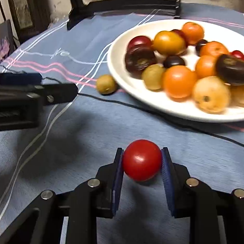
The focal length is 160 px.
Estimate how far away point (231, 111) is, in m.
0.158
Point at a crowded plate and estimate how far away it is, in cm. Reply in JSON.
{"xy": [119, 72], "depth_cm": 18.6}
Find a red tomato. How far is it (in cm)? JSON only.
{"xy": [142, 160], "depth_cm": 10.2}
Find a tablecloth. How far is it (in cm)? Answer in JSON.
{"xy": [235, 176], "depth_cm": 11.6}
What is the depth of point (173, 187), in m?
0.075
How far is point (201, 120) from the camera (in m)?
0.129
